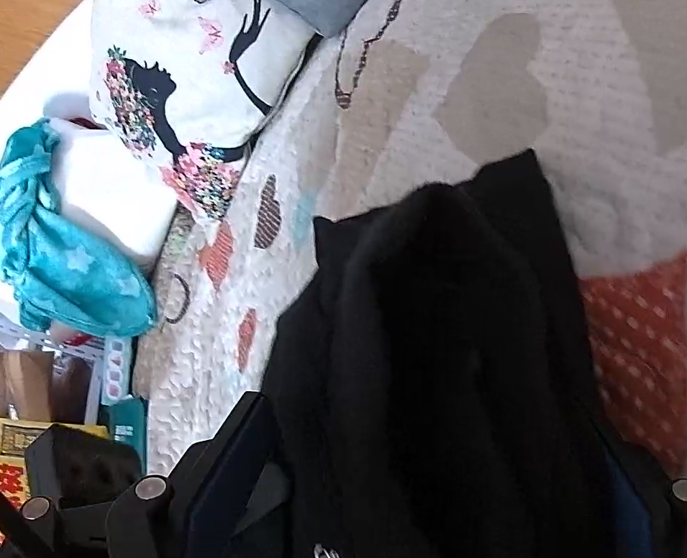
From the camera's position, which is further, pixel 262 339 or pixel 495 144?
pixel 262 339

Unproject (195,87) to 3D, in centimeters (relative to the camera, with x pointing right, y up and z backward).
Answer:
(-17.3, 21.2, -44.6)

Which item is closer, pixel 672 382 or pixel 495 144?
pixel 672 382

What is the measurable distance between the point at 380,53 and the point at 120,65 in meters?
0.388

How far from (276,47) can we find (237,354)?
309 millimetres

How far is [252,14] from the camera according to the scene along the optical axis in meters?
0.380

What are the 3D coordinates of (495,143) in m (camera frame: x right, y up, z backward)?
(0.055, 0.050, -0.150)

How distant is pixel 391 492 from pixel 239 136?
0.473 meters

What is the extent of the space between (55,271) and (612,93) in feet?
2.845

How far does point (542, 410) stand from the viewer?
88 millimetres

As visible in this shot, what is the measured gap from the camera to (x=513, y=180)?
127mm

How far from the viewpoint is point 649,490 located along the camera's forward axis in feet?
0.205

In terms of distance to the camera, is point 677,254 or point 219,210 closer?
point 677,254

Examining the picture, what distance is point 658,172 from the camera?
92mm

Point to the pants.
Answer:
[444, 395]

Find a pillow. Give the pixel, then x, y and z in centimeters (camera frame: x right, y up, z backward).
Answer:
[184,70], at (-18.6, 22.9, -43.5)

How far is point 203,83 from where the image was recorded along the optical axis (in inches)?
17.33

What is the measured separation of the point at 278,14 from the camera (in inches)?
14.76

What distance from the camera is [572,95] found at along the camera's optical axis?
0.121 metres
